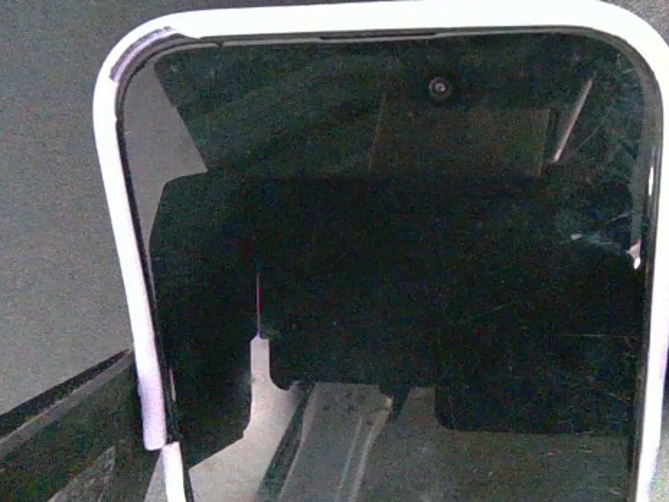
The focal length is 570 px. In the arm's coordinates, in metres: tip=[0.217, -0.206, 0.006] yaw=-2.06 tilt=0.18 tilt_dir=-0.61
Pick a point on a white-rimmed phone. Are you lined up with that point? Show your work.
White-rimmed phone: pixel (391, 254)
Going straight down, the gripper lands at: (424, 381)
Offset right in the picture ≈ -0.006 m
Offset up in the picture ≈ 0.025 m
Picture right, in the arm's axes = (cos(yaw), sin(yaw)) = (cos(-2.06), sin(-2.06)) = (-0.470, -0.883)
Picture up, in the arm's axes = (-sin(yaw), cos(yaw)) = (0.883, -0.470)
Move = offset right × picture right + offset up × picture up = -0.006 × (-0.470, -0.883) + 0.025 × (0.883, -0.470) = (0.025, -0.006) m
Goal = tip + move = (0.217, -0.206) + (0.025, -0.006) = (0.242, -0.212) m
Distance to move = √(0.025² + (-0.006)²) = 0.026 m
Lined up (within 0.02 m)? 0.026 ≥ 0.02, so no
